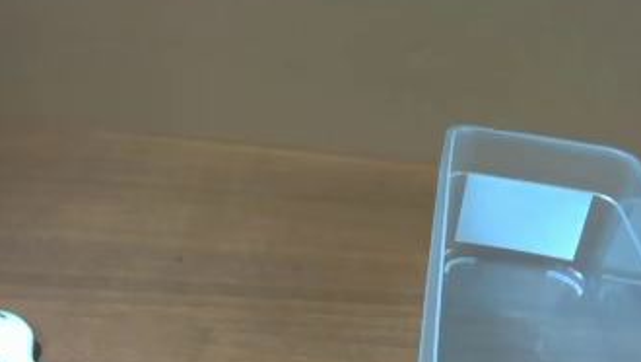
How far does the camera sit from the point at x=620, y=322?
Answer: 400 millimetres.
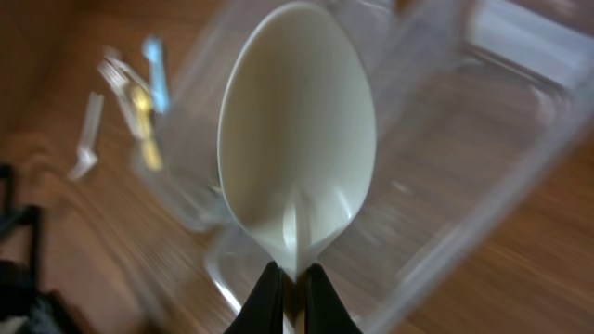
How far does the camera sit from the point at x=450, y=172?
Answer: 279 millimetres.
